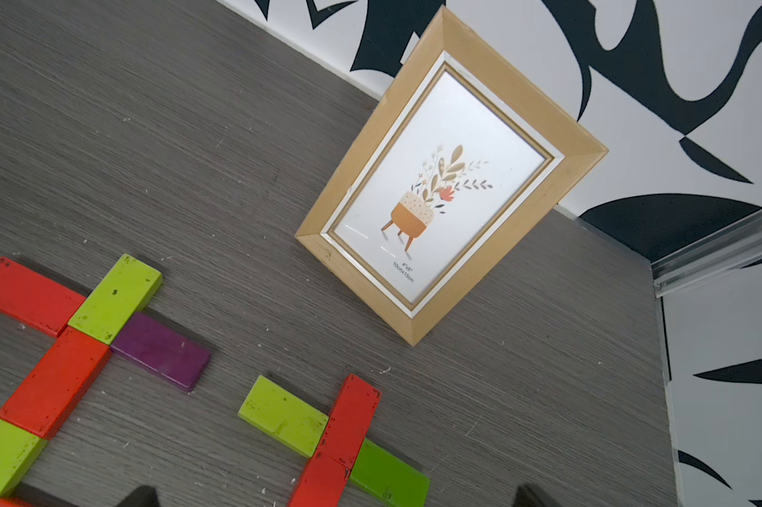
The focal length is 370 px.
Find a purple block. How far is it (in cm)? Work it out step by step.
Position in the image: (147, 342)
Edges: (122, 329), (201, 373)
Size in pixels = sqrt((201 - 122)^2 + (373 - 329)^2) = 90 px
Actual size: about 6.0 cm
Depth = focal length * actual size / size in pixels = 370 * 6.0 / 90 = 24.7 cm
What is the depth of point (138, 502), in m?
0.09
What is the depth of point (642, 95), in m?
0.40
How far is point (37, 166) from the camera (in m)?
0.30
